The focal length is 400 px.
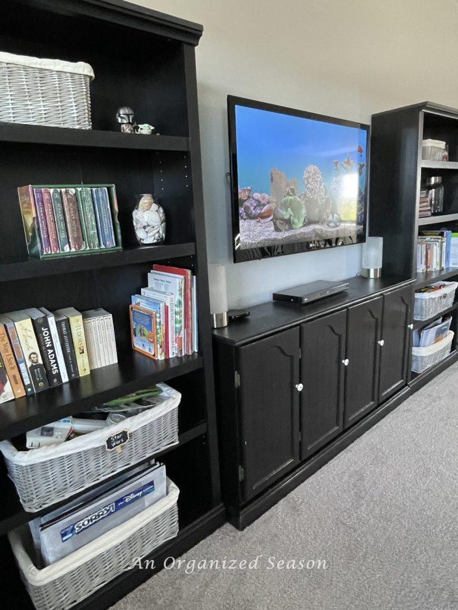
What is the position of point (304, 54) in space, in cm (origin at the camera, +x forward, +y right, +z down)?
(204, 39, -129)

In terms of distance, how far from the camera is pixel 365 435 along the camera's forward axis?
218 cm

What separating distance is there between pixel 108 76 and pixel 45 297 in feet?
2.64

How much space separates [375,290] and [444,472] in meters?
0.95

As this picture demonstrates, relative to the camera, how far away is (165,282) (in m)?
1.45

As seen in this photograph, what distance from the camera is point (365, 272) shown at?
2.55 metres

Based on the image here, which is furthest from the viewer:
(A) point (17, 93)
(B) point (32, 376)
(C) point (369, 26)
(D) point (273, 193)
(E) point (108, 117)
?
(C) point (369, 26)

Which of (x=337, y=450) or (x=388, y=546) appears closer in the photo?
(x=388, y=546)

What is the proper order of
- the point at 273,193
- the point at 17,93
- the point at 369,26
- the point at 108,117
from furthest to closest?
1. the point at 369,26
2. the point at 273,193
3. the point at 108,117
4. the point at 17,93

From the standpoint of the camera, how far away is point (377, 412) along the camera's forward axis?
7.48 ft

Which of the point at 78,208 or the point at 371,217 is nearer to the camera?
the point at 78,208

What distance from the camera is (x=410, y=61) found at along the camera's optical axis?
2747 mm

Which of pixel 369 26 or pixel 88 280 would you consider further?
pixel 369 26

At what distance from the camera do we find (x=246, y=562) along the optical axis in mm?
1453

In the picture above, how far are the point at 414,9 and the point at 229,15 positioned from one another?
5.55 ft

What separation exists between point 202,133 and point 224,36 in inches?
16.8

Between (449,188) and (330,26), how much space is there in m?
1.53

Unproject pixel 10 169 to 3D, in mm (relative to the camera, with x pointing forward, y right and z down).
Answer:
(1218, -678, -420)

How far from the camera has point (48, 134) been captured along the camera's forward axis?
3.37ft

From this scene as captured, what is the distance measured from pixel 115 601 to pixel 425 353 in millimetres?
2293

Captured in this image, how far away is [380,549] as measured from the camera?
1492mm

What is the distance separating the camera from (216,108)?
175cm

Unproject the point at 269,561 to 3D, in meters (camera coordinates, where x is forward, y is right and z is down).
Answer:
(1.45, 0.15, 0.94)
